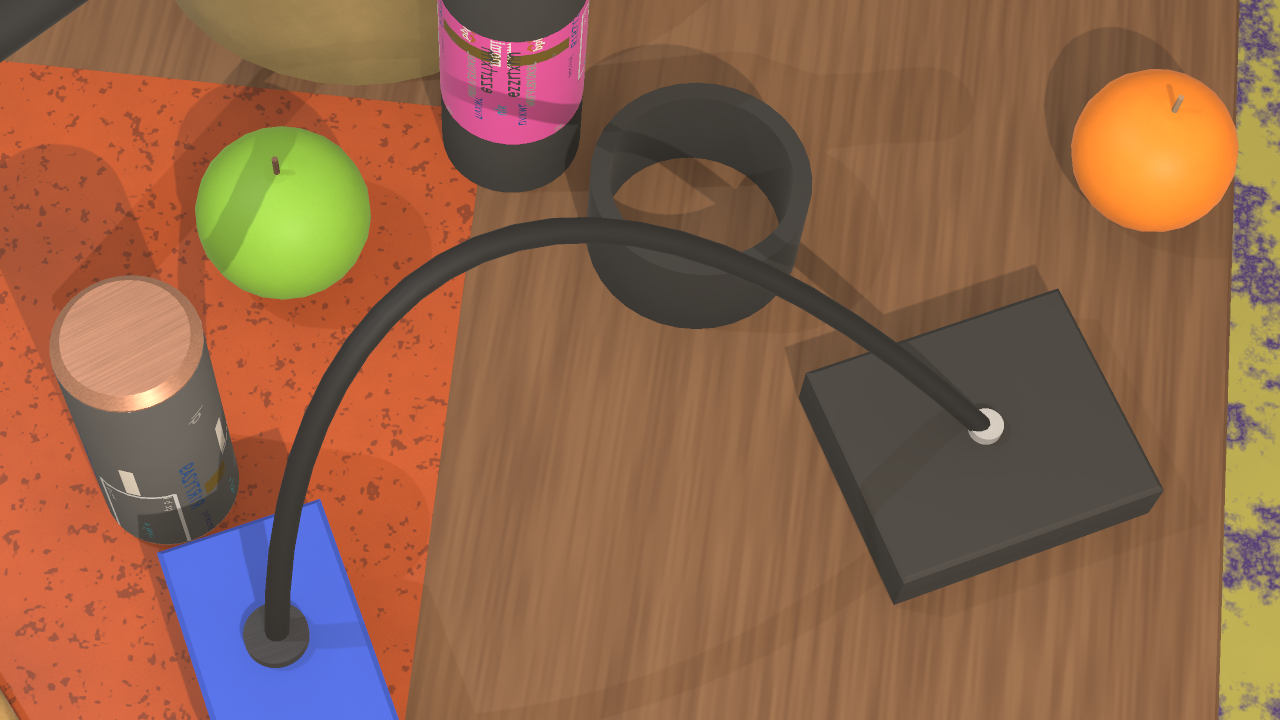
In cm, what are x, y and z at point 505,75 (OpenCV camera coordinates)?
(-5.3, -11.2, 89.3)

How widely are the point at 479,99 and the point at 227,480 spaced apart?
0.18 metres

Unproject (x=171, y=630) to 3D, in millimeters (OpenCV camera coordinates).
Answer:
(-182, 105, 881)

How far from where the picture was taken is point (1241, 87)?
2064 millimetres

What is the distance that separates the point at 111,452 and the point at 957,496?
0.33 meters

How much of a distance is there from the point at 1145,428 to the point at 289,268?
1.176 feet

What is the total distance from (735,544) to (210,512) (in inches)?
8.19

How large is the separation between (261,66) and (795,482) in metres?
0.30

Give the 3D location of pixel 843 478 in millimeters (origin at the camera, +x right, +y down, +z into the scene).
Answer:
(82, 48, 913)

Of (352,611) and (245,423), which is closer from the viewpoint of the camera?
(352,611)

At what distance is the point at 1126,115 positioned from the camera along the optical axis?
941 mm

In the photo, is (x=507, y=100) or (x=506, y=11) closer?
(x=506, y=11)

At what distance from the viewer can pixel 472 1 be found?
0.85 m

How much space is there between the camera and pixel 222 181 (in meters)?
0.90

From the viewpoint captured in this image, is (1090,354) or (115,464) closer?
(115,464)

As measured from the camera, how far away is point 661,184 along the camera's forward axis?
0.98 metres

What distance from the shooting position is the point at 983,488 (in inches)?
35.33

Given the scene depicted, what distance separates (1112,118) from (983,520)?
0.599ft

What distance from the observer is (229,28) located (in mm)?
980

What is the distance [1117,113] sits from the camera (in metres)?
0.94

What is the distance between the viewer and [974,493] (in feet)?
2.94
